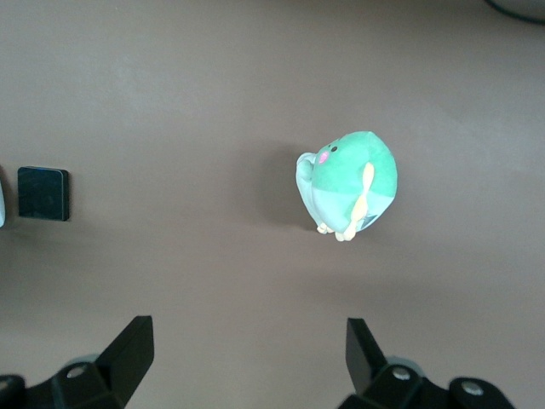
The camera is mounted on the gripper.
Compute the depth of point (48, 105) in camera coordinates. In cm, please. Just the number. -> 52.2
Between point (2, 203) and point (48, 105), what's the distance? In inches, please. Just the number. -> 7.0
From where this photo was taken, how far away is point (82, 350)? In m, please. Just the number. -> 0.590
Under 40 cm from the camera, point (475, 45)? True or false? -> False.
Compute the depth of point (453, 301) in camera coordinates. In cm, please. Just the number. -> 59.0
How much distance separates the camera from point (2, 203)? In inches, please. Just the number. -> 21.0
